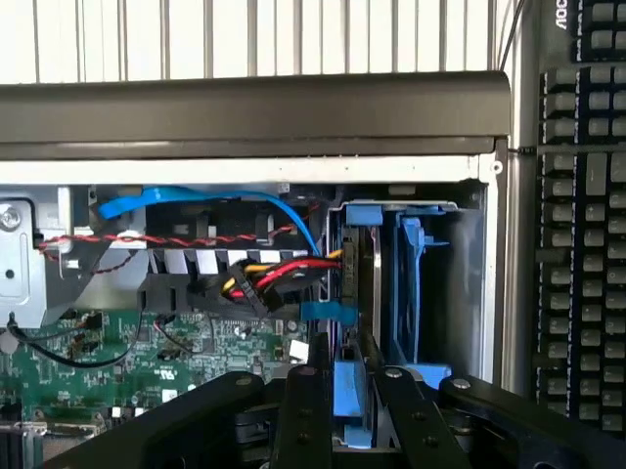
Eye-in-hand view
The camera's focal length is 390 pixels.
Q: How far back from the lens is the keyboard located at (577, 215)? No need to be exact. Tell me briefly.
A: Close to 29 centimeters.
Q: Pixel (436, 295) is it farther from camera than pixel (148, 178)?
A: yes
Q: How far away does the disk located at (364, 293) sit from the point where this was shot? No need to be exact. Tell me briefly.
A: 19 centimeters.
